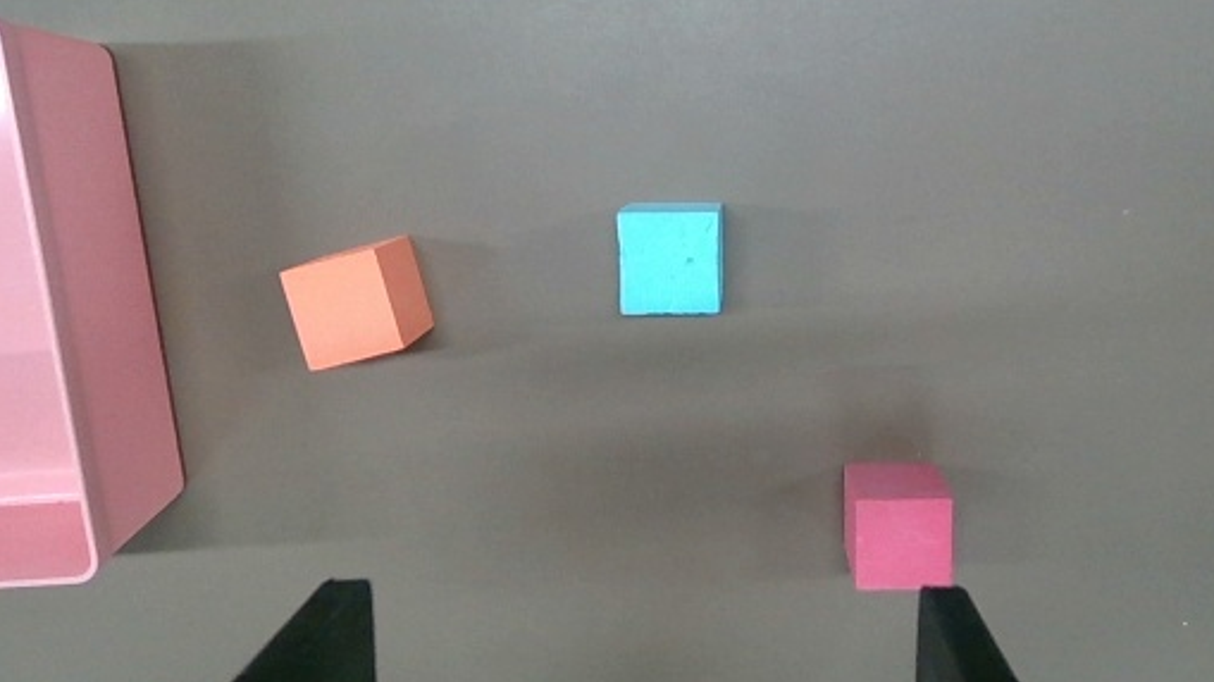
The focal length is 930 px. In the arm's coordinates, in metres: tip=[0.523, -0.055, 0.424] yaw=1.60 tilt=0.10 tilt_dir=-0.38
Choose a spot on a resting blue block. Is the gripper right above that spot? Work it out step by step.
Resting blue block: pixel (666, 239)
Going straight down, the gripper lands at: (715, 250)
Offset right in the image ≈ -0.028 m
Offset up in the image ≈ 0.007 m
Image right, in the arm's axes = (cos(yaw), sin(yaw)) = (cos(1.60), sin(1.60)) = (-0.029, 1.000)
Image up, in the arm's axes = (-sin(yaw), cos(yaw)) = (-1.000, -0.029)
Move = offset right · image right + offset up · image up = -0.028 · (-0.029, 1.000) + 0.007 · (-1.000, -0.029) = (-0.006, -0.028) m
Target = tip + move = (0.523, -0.055) + (-0.006, -0.028) = (0.517, -0.083) m
Distance to move = √((-0.006)² + (-0.028)²) = 0.029 m
Lined up (within 0.02 m)? 0.029 ≥ 0.02, so no
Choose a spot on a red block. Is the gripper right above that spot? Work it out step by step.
Red block: pixel (900, 506)
Going straight down, the gripper lands at: (715, 250)
Offset right in the image ≈ 0.107 m
Offset up in the image ≈ -0.156 m
Image right, in the arm's axes = (cos(yaw), sin(yaw)) = (cos(1.60), sin(1.60)) = (-0.029, 1.000)
Image up, in the arm's axes = (-sin(yaw), cos(yaw)) = (-1.000, -0.029)
Move = offset right · image right + offset up · image up = 0.107 · (-0.029, 1.000) + (-0.156) · (-1.000, -0.029) = (0.153, 0.112) m
Target = tip + move = (0.523, -0.055) + (0.153, 0.112) = (0.676, 0.057) m
Distance to move = √(0.153² + 0.112²) = 0.190 m
Lined up (within 0.02 m)? 0.190 ≥ 0.02, so no
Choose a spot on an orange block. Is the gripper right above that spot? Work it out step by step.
Orange block: pixel (358, 306)
Going straight down, the gripper lands at: (715, 250)
Offset right in the image ≈ -0.209 m
Offset up in the image ≈ -0.029 m
Image right, in the arm's axes = (cos(yaw), sin(yaw)) = (cos(1.60), sin(1.60)) = (-0.029, 1.000)
Image up, in the arm's axes = (-sin(yaw), cos(yaw)) = (-1.000, -0.029)
Move = offset right · image right + offset up · image up = -0.209 · (-0.029, 1.000) + (-0.029) · (-1.000, -0.029) = (0.035, -0.208) m
Target = tip + move = (0.523, -0.055) + (0.035, -0.208) = (0.558, -0.263) m
Distance to move = √(0.035² + (-0.208)²) = 0.211 m
Lined up (within 0.02 m)? 0.211 ≥ 0.02, so no
